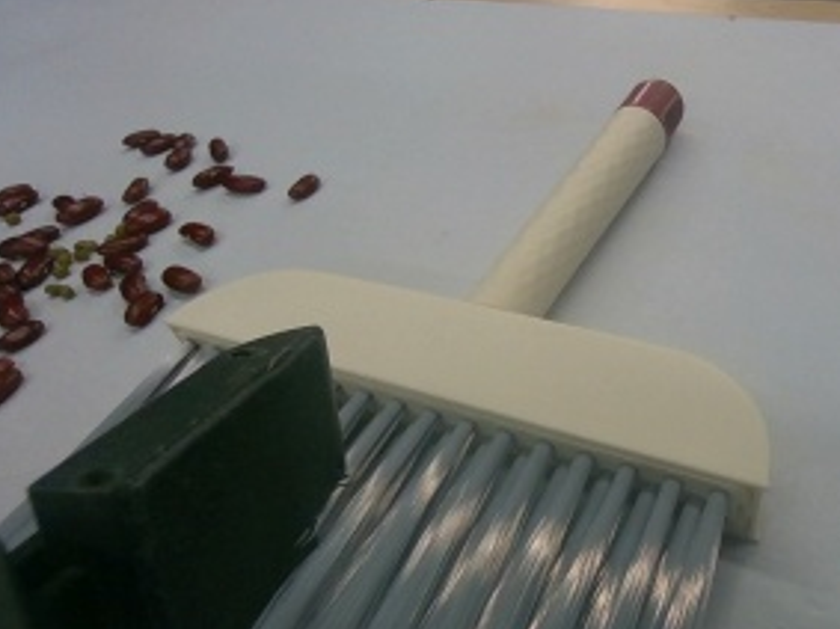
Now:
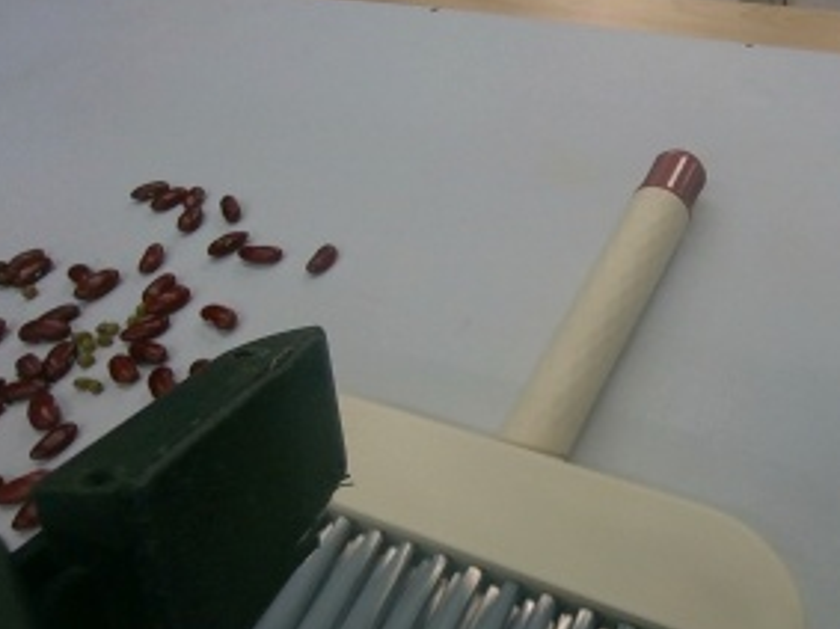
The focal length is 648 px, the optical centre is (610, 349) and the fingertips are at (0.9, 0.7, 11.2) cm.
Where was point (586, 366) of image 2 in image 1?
[557, 248]
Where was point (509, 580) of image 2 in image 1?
[462, 419]
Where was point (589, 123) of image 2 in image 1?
[573, 77]
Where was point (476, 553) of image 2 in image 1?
[433, 392]
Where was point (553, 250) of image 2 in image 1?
[533, 174]
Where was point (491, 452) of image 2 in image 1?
[456, 310]
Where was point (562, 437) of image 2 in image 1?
[530, 309]
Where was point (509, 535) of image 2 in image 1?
[466, 377]
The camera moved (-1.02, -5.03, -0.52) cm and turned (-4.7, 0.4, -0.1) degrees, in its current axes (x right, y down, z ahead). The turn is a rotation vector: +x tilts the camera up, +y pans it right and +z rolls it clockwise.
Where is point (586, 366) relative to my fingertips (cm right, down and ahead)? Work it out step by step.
Same point in image 1: (557, 248)
Lens distortion: small
Without the rotation = (557, 248) rotated by (4.7, -0.4, 0.1) degrees = (552, 193)
Shift in y = 193 - 366 = -173 px
Pixels from centre = 193 - 349 = -156 px
Depth = (focal length * move down - pixels from centre * move ahead) / shift = (648 * (-5.03) - (-156) * (-0.52)) / (-173) = (-3259.44 - 81.12) / (-173) = -3340.56 / (-173) = 19.3 cm
Right of the camera = (x - centre x) * depth / focal length = (586 - 610) * 19.3 / 648 = -0.7 cm
Down from the camera = (y - centre y) * depth / focal length = (366 - 349) * 19.3 / 648 = 0.5 cm
From the fingertips = (right, down, depth) - fingertips = (-0.7, 0.5, 19.3) - (0.9, 0.7, 11.2) = (-1.6, -0.2, 8.1) cm
Between the fingers? no
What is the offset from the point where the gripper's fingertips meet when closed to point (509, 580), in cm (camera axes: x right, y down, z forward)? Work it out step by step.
Same point in image 1: (462, 419)
Lens distortion: small
Without the rotation = (462, 419) rotated by (4.7, -0.4, 0.1) degrees = (458, 365)
Shift in y = 365 - 580 = -215 px
Pixels from centre = 365 - 349 = 16 px
Depth = (focal length * move down - pixels from centre * move ahead) / shift = (648 * (-5.03) - 16 * (-0.52)) / (-215) = (-3259.44 - (-8.32)) / (-215) = -3251.12 / (-215) = 15.1 cm
Right of the camera = (x - centre x) * depth / focal length = (509 - 610) * 15.1 / 648 = -2.4 cm
Down from the camera = (y - centre y) * depth / focal length = (580 - 349) * 15.1 / 648 = 5.4 cm
From the fingertips = (right, down, depth) - fingertips = (-2.4, 5.4, 15.1) - (0.9, 0.7, 11.2) = (-3.3, 4.7, 3.9) cm
Between the fingers? no
